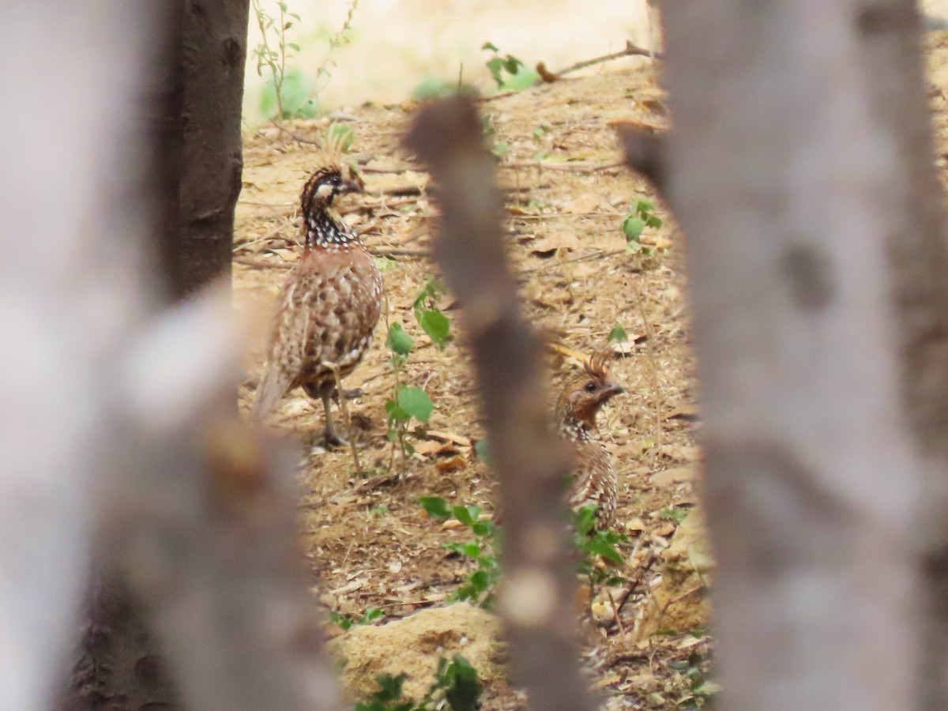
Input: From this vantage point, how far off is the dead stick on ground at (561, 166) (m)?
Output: about 1.78 metres
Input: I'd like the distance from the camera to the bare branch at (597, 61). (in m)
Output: about 1.84 metres
